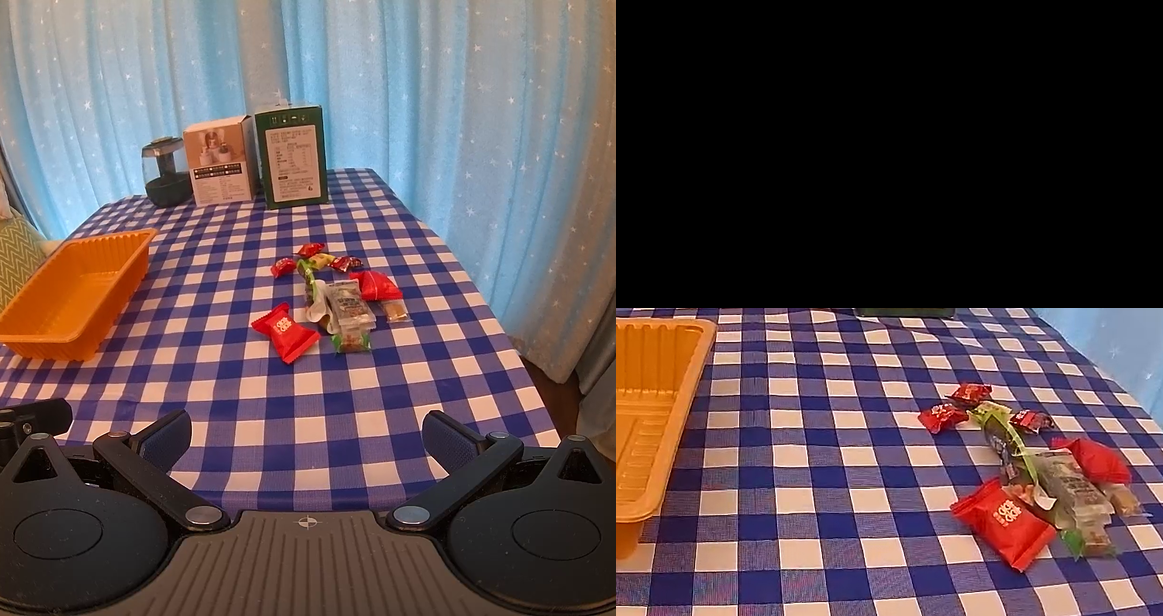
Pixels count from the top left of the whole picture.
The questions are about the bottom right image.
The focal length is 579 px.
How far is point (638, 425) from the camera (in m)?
0.478
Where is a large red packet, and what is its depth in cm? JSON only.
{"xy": [1002, 518], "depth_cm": 39.0}
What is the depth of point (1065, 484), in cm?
43.0
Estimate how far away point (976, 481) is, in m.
0.458
